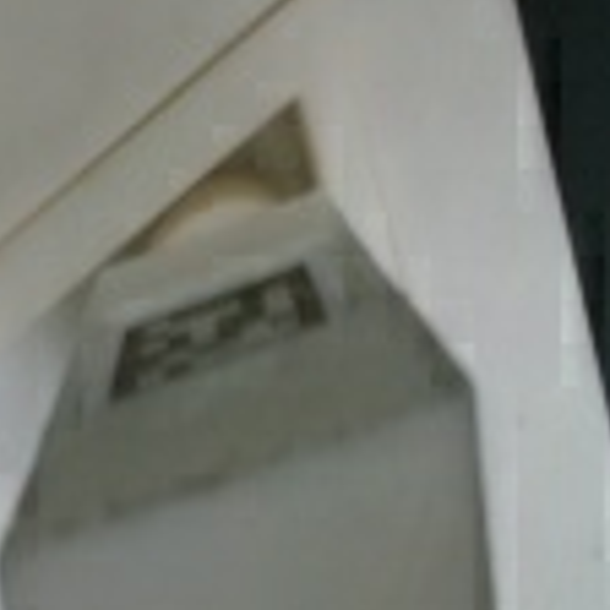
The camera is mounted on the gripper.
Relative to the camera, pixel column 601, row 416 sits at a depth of 4.7 in.
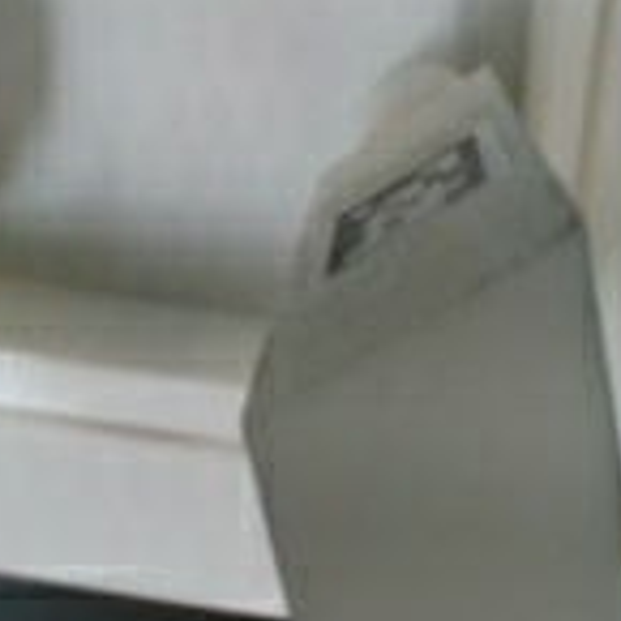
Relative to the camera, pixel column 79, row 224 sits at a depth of 6.2 in.
